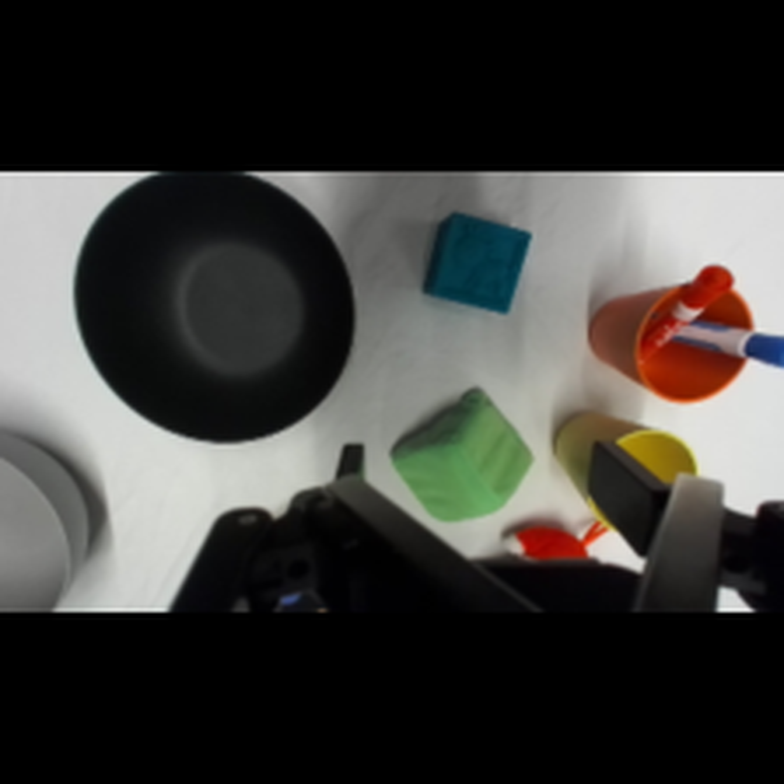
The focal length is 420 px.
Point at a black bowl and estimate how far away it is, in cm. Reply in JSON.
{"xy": [218, 309], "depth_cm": 33.1}
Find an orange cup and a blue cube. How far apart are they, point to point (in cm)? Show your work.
Orange cup: pixel (677, 372), depth ≈ 31.0 cm
Blue cube: pixel (474, 264), depth ≈ 28.7 cm
Gap in the image plane ≈ 17.0 cm
Depth gap = 31.0 - 28.7 = 2.3 cm
Straight-line distance = √(gap in the image plane² + depth gap²) = √(17.0² + 2.3²) = 17.2 cm
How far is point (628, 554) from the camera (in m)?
0.40
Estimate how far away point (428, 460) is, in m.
0.33
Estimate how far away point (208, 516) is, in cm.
36.6
